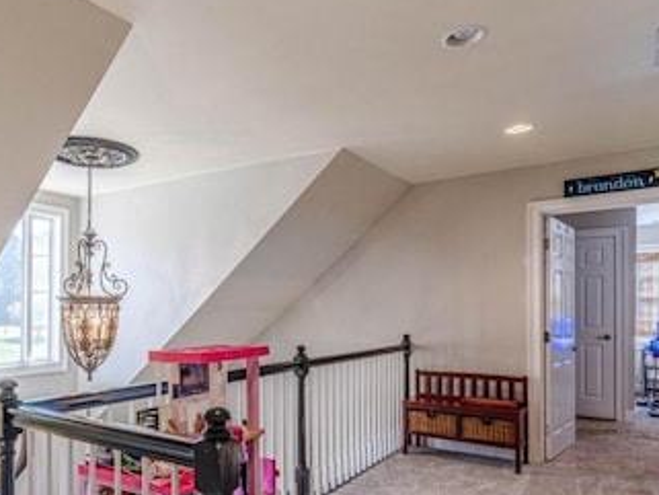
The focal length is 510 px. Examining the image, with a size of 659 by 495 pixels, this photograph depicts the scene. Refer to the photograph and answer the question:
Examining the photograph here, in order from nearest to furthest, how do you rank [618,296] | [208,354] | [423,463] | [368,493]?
[208,354], [368,493], [423,463], [618,296]

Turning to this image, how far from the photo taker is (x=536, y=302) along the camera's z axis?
180 inches

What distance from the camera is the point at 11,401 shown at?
1.47m

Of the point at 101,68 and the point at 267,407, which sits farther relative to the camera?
the point at 267,407

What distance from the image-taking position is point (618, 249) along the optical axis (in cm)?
648

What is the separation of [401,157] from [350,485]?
249 centimetres

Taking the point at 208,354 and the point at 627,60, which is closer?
the point at 208,354

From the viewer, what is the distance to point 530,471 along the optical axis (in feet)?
13.6

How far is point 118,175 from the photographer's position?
13.9ft

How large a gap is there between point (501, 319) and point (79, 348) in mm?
3455

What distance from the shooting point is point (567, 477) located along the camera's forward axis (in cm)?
404

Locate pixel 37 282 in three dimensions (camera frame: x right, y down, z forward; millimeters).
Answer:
(-2967, 348, 4769)

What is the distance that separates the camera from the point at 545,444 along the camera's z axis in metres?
4.45

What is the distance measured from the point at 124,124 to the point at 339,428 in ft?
8.38

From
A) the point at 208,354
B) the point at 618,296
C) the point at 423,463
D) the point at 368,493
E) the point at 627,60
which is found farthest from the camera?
the point at 618,296

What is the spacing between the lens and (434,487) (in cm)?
369

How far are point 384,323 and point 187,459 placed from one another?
13.5 feet

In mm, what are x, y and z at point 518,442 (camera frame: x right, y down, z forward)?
(1393, 1513, 4090)

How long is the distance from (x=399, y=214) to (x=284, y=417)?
8.54 feet

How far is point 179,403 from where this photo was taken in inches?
69.8

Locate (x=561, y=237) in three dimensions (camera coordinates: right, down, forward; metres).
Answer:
(1.94, -0.04, 4.99)

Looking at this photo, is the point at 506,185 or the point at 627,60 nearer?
the point at 627,60

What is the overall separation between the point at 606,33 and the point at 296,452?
2642 millimetres
